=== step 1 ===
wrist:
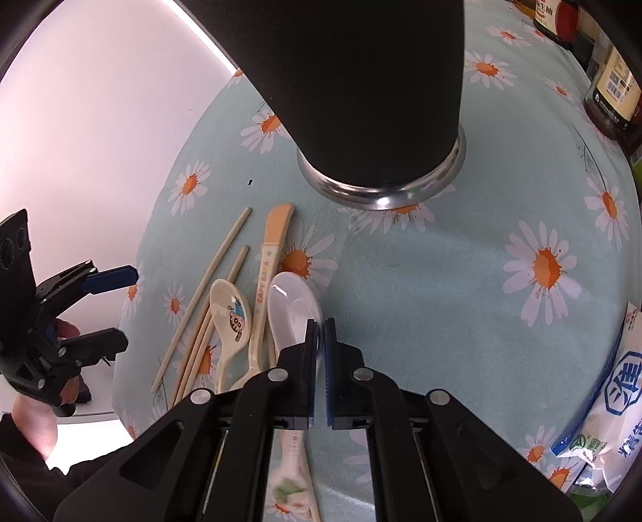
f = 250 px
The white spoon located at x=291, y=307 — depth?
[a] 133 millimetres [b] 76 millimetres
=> [a] 133 millimetres
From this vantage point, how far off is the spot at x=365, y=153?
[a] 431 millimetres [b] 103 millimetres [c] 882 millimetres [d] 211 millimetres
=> [b] 103 millimetres
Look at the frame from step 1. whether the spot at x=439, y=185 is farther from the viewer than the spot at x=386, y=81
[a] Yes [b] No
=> [a] Yes
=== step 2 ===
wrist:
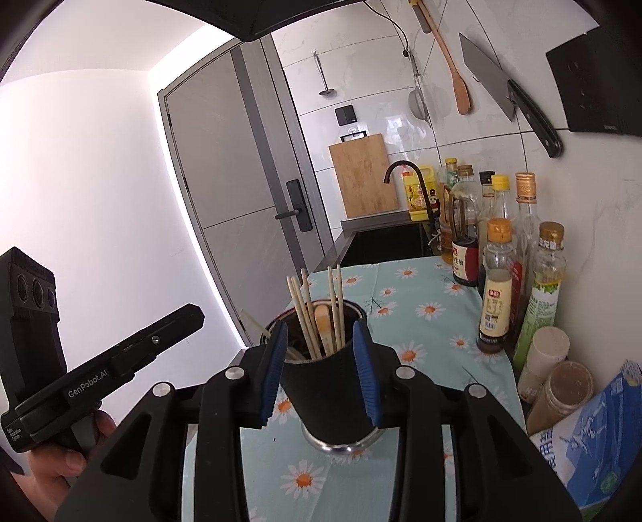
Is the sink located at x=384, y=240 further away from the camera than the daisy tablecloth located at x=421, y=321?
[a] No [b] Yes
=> [b] Yes
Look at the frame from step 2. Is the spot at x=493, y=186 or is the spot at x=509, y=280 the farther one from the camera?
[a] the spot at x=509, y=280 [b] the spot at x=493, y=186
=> [b] the spot at x=493, y=186
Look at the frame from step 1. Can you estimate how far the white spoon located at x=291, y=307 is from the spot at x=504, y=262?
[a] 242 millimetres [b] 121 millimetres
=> [b] 121 millimetres
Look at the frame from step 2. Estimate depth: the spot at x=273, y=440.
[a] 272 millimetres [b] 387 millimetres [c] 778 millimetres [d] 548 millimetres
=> [a] 272 millimetres
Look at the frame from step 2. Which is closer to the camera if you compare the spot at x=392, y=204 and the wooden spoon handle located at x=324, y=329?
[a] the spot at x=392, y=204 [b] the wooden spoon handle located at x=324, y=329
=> [b] the wooden spoon handle located at x=324, y=329
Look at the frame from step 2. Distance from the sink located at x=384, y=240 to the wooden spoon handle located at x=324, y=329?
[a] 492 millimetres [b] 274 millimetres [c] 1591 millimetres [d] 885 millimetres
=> [d] 885 millimetres
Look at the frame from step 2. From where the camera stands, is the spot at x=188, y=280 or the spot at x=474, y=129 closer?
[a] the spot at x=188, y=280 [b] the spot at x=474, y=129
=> [b] the spot at x=474, y=129
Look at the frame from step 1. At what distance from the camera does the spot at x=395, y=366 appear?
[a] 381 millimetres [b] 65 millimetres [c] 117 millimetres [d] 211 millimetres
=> [c] 117 millimetres
